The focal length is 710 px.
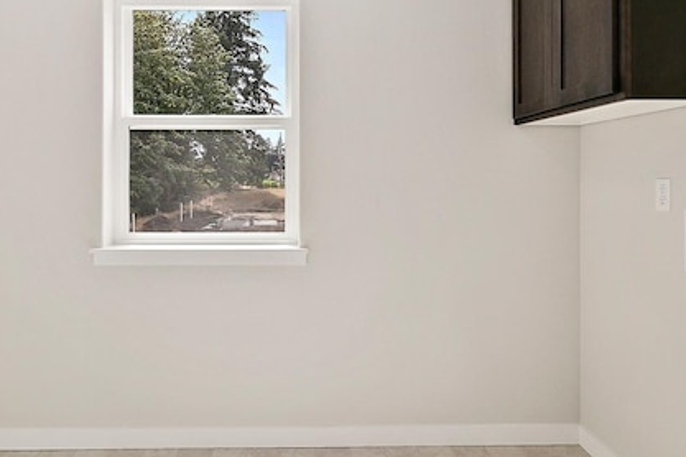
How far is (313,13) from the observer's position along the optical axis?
333 centimetres

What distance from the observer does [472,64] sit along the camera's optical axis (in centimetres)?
339

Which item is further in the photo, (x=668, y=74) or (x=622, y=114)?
(x=622, y=114)

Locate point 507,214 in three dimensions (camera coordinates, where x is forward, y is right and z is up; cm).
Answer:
(343, 78, 7)

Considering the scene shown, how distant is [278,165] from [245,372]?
3.33 ft

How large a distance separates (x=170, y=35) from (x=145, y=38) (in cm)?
12

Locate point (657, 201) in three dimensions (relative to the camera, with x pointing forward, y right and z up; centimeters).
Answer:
(271, 118, 10)

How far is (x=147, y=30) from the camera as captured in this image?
344 centimetres

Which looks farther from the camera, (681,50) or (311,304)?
(311,304)

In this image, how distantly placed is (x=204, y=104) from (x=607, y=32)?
75.4 inches

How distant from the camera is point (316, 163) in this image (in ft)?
11.1

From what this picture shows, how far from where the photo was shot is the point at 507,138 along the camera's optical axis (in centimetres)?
341

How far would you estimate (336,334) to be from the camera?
11.2ft

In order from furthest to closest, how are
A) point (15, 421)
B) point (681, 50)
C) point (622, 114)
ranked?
point (15, 421), point (622, 114), point (681, 50)

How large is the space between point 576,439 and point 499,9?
6.87ft

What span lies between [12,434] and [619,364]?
9.07 feet

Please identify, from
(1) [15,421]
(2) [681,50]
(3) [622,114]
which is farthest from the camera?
(1) [15,421]

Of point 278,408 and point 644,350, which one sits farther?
point 278,408

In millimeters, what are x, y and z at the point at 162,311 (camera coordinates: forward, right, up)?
(3360, -860, -393)

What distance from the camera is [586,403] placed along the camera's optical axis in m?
3.43

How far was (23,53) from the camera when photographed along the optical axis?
3240 millimetres

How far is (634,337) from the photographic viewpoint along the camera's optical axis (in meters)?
2.95

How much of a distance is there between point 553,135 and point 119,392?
7.87 ft
